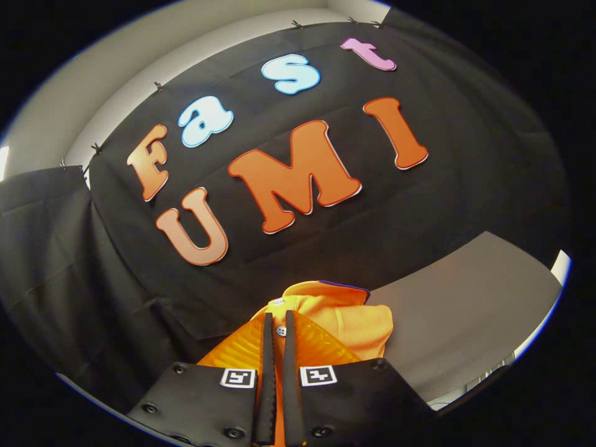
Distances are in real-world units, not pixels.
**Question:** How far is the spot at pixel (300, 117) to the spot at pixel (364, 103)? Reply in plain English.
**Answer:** 0.251 meters

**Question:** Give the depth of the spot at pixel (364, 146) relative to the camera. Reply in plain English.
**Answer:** Approximately 0.592 meters.

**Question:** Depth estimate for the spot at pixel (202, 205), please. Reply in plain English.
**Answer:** Its depth is about 0.631 meters.

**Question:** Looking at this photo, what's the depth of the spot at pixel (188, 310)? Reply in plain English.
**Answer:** The depth is 0.725 meters.

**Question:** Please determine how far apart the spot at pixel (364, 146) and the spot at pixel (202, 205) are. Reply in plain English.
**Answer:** Close to 0.596 meters.

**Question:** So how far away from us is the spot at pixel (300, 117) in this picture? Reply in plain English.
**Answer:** It's 0.574 meters away.

